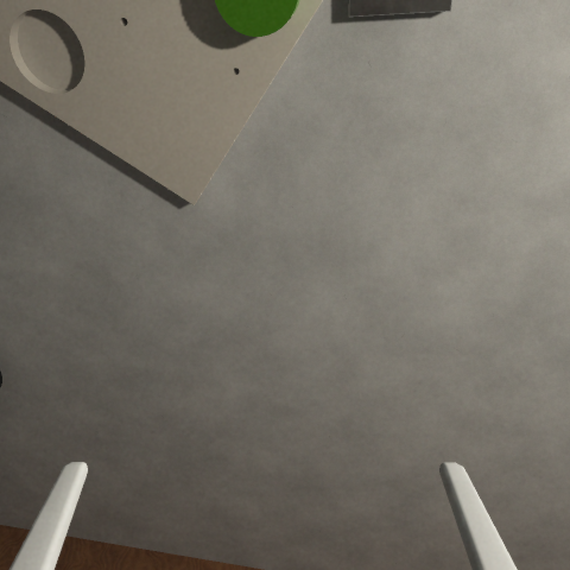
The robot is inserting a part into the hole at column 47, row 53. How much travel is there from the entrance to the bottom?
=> around 0.009 metres
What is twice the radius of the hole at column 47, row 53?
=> around 0.050 metres
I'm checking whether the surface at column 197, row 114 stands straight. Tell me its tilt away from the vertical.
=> around 90 deg
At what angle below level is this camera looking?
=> around 54 deg
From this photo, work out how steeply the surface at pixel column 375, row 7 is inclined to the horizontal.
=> around 0 deg
